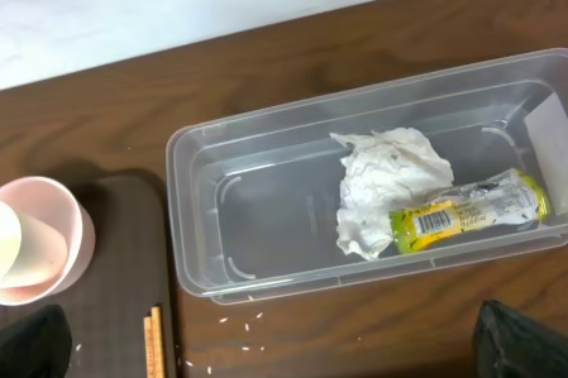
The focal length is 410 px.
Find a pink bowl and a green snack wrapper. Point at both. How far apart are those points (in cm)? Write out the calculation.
Pink bowl: pixel (58, 221), depth ~ 40.0 cm
Green snack wrapper: pixel (469, 206), depth ~ 34.1 cm
Gap in the image plane ~ 37.3 cm
Depth gap = 40.0 - 34.1 = 5.9 cm
Total distance = sqrt(gap in the image plane**2 + depth gap**2) = sqrt(37.3**2 + 5.9**2) = 37.8 cm
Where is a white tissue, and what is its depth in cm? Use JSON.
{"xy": [387, 185], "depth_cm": 36.5}
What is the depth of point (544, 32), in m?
0.415
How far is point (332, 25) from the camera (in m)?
0.453
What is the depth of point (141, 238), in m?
0.409
